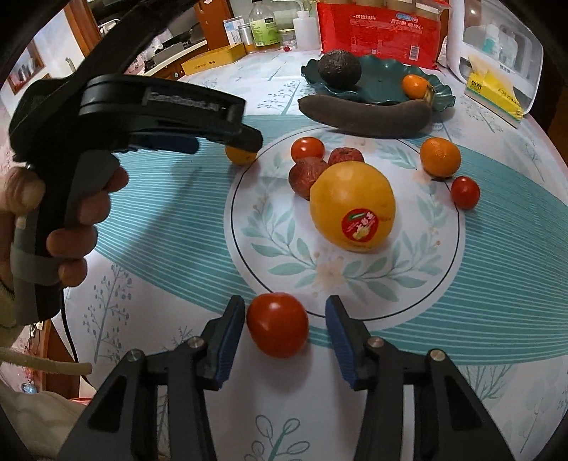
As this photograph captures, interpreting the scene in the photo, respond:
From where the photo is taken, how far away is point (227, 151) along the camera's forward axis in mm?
181

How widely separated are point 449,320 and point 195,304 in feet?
0.575

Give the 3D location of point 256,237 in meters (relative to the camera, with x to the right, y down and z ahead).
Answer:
(-0.020, -0.005, 0.157)

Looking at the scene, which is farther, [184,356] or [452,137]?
[452,137]

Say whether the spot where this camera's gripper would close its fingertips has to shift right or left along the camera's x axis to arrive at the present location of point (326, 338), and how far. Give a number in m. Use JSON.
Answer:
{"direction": "right", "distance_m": 0.024}

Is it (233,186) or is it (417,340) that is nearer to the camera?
(417,340)

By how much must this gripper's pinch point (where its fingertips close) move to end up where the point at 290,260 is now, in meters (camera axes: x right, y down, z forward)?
(0.003, -0.025, 0.015)

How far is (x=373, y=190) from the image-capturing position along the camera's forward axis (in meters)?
0.105

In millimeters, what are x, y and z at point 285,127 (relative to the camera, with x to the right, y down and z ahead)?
(1, -128, 215)

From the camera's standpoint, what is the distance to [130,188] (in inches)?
8.74

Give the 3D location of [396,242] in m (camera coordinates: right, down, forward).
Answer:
(0.078, -0.001, 0.137)

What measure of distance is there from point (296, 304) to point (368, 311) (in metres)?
0.047

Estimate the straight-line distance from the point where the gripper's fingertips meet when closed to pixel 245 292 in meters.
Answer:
0.029

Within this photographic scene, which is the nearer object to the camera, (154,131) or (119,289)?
(154,131)

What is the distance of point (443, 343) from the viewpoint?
100 mm

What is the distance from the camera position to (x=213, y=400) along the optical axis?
0.107 metres

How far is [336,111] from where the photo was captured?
0.567 feet

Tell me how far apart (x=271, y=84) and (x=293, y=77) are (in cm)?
4.4

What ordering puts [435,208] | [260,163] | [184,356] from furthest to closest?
[260,163]
[435,208]
[184,356]

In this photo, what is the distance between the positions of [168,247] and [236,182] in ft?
0.274

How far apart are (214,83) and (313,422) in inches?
21.49

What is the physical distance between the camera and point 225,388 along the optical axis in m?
0.111

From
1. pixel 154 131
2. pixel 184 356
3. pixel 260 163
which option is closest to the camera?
pixel 184 356

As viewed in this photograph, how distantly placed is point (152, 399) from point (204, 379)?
26mm

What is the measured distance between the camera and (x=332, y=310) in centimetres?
10.4

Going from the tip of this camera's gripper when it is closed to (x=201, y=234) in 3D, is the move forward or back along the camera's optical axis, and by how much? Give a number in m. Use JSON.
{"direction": "forward", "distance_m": 0.038}

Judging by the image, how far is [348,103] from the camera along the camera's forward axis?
0.171m
